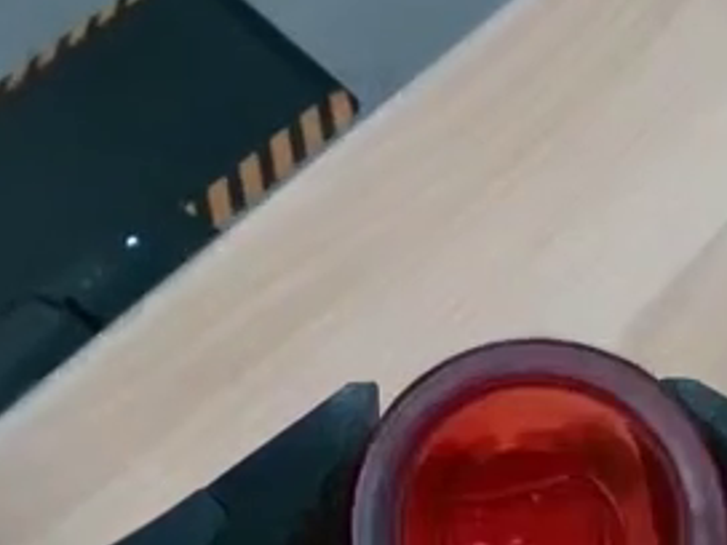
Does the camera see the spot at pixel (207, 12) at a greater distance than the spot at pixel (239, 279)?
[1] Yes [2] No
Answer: [1]
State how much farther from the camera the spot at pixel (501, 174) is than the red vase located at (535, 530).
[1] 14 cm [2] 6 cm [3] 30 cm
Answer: [1]
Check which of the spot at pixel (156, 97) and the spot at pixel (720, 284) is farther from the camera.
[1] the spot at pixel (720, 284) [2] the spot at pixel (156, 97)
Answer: [2]
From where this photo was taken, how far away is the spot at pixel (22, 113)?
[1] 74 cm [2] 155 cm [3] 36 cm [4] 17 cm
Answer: [2]
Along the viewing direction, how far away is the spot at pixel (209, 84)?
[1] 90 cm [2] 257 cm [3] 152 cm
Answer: [3]
